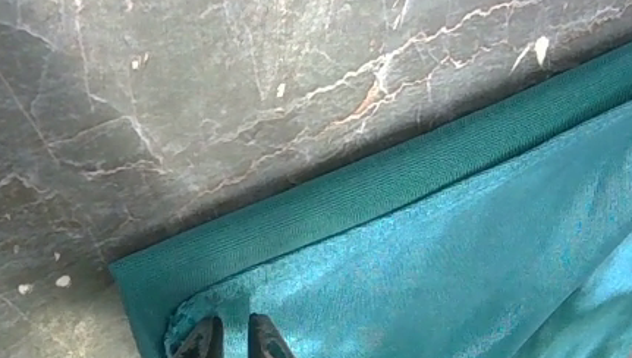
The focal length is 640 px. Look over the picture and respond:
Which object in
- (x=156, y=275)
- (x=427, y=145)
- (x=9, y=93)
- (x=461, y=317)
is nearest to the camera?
(x=9, y=93)

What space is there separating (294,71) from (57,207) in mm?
51

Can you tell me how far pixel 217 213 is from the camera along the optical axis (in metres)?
0.131

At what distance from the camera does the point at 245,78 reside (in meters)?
0.118

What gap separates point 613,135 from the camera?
18.9cm

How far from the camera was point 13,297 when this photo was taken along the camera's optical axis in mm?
111

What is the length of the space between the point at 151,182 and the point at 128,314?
30 millimetres

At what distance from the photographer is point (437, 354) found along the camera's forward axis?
0.212 metres

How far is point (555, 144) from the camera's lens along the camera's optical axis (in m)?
0.176

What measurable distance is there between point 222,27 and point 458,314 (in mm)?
132

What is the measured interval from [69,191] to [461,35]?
3.53 inches

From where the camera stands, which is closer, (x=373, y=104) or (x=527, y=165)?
(x=373, y=104)

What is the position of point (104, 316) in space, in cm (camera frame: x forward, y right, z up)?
(12.6, -4.4, -2.9)

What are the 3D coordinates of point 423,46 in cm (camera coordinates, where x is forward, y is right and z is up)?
(14.1, 2.2, 2.7)

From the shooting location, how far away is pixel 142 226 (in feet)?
0.396

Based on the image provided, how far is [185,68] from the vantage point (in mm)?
109

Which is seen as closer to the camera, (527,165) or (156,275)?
(156,275)

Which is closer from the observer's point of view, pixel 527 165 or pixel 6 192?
pixel 6 192

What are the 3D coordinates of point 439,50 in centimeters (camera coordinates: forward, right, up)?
(14.4, 2.6, 2.7)

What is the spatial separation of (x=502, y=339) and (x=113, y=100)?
0.175 meters

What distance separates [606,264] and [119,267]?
0.194 metres

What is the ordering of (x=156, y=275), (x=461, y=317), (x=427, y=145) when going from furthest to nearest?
(x=461, y=317) → (x=427, y=145) → (x=156, y=275)

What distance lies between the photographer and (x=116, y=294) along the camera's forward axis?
0.410 ft
